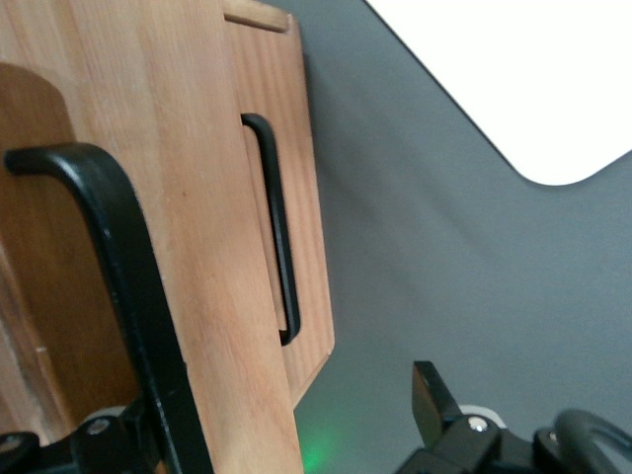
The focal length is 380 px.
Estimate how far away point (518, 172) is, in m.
0.30
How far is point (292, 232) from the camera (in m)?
0.33
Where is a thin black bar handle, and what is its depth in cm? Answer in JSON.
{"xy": [253, 120], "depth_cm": 23.5}
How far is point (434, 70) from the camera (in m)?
0.30
